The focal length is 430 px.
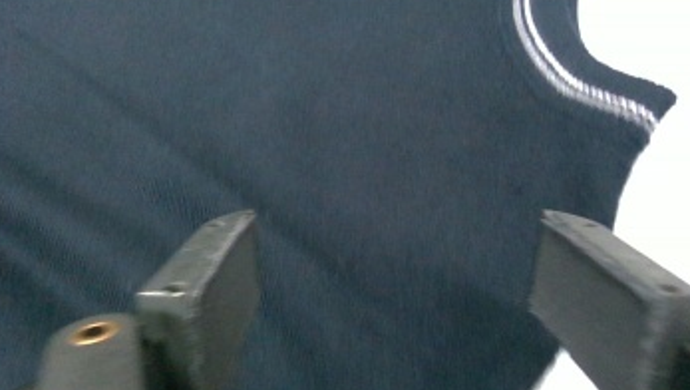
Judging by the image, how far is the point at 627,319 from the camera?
0.066 m

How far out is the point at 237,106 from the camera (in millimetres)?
188

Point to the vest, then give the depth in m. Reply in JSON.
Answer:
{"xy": [285, 120], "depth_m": 0.181}

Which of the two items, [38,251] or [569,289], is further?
[38,251]

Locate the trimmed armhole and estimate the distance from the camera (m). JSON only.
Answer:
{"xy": [573, 76], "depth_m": 0.173}

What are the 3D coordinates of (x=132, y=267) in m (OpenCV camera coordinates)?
(-0.077, 0.026, 0.156)

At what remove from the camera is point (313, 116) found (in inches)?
7.09

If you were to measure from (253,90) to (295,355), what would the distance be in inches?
4.49

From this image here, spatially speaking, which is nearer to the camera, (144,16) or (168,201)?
(168,201)

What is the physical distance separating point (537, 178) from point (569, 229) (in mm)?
74

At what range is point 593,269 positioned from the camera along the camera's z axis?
7.4cm

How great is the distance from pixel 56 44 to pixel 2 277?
124 mm

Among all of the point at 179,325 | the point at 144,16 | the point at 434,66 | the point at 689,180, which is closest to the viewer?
the point at 179,325

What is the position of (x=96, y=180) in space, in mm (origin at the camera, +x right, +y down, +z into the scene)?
(-101, -6, 178)

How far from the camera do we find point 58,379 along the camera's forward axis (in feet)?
0.180

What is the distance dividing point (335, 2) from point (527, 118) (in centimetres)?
11.0

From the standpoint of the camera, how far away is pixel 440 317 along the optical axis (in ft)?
0.440

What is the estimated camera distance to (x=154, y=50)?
213 millimetres

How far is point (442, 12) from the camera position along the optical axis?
202 mm
